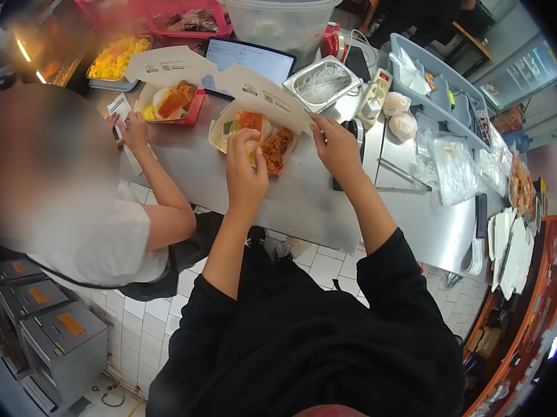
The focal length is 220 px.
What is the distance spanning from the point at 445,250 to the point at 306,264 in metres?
0.923

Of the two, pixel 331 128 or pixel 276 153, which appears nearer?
pixel 331 128

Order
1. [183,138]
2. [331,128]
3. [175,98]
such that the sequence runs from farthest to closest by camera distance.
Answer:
[183,138]
[175,98]
[331,128]

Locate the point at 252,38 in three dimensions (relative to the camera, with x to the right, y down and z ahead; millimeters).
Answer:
(-61, -458, 441)

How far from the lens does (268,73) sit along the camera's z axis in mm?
452

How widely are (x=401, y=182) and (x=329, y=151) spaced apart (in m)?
0.316

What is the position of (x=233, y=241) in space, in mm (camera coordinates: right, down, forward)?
(-71, 54, 335)

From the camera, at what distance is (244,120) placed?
465 millimetres

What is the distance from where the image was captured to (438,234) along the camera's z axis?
54.7cm

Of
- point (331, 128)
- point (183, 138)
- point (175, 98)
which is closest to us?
point (331, 128)

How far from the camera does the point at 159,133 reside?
543mm

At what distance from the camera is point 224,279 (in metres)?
0.336

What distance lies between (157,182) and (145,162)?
6.1cm

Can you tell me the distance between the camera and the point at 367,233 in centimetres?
35.2

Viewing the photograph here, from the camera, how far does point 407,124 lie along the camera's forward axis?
1.620 ft

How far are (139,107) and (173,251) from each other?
413 millimetres

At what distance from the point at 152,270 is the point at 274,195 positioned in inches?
15.52

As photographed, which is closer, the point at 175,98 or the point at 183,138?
the point at 175,98

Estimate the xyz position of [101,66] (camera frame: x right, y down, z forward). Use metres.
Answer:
(-0.612, -0.504, 0.429)

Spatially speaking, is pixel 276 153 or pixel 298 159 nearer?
pixel 276 153

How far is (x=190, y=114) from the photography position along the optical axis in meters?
0.469

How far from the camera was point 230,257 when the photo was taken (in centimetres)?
33.7

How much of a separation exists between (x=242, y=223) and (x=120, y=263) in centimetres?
19.8
